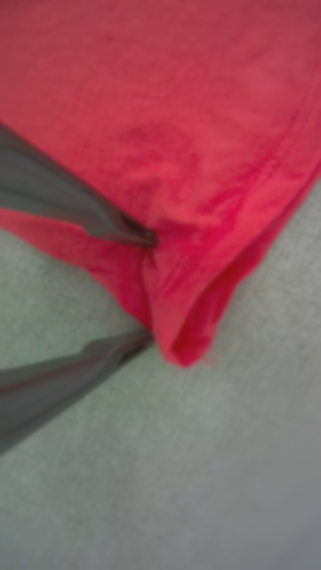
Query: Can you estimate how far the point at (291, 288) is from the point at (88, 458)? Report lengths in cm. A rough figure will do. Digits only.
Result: 11
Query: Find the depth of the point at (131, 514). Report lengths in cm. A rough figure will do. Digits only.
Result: 9
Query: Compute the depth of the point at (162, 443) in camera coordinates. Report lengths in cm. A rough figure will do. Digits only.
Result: 9
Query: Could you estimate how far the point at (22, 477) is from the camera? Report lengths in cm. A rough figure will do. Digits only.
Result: 10
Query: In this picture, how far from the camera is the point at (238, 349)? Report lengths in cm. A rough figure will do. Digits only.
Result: 9
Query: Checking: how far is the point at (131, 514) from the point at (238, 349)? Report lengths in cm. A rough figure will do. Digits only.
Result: 9
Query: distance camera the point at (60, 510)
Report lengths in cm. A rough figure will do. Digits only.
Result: 9
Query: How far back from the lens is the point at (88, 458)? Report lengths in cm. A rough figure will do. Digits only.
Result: 9
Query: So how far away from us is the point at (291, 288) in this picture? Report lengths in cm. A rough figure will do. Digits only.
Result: 8
